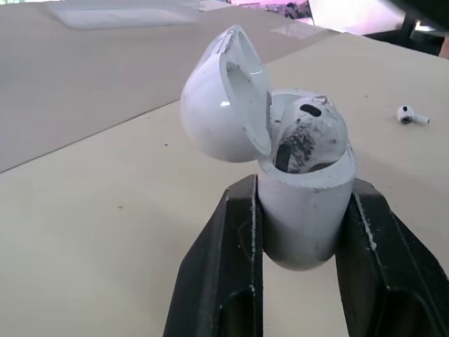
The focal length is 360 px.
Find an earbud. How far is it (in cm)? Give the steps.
Pixel: (312, 141)
Edges: (311, 98), (311, 171)
Size in pixels = 171 - 98 = 73 px
True size ~ 1.5 cm
Distance from the camera = focal length * true size / size in pixels = 360 * 1.5 / 73 = 7.4 cm
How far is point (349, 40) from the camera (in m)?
0.552
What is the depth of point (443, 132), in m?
0.312
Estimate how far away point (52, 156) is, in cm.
21.2
